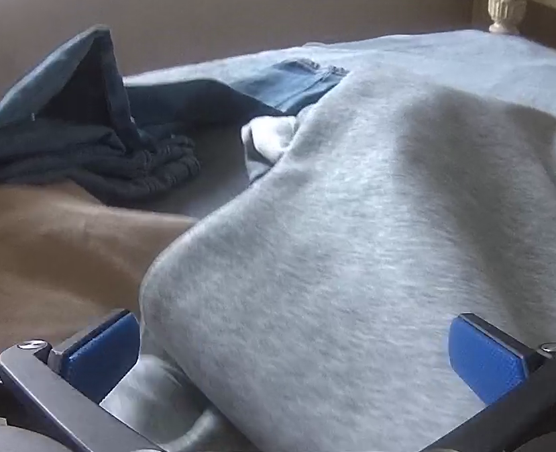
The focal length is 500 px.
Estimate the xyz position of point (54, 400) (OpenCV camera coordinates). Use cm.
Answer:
(-4.0, 3.1, 8.0)

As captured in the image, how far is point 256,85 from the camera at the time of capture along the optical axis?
1.984 feet

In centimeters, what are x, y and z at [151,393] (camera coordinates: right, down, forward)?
(-5.9, 7.8, 22.2)

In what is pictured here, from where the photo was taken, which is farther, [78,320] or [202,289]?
[78,320]

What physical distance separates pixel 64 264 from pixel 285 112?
1.116 ft

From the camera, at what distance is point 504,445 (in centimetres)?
7.0

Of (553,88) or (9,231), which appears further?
(553,88)

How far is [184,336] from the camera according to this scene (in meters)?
0.186

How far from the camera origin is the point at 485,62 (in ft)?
2.332

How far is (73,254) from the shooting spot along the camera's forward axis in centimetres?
26.2

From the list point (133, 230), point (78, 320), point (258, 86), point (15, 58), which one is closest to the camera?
point (78, 320)

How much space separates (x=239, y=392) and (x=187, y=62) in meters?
1.345

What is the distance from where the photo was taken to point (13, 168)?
11.95 inches

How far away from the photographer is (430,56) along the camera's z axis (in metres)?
0.723

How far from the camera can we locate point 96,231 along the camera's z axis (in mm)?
273

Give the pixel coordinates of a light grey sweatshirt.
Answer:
[393, 194]

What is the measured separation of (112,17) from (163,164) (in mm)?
1004

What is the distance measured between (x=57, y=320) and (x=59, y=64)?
0.673ft
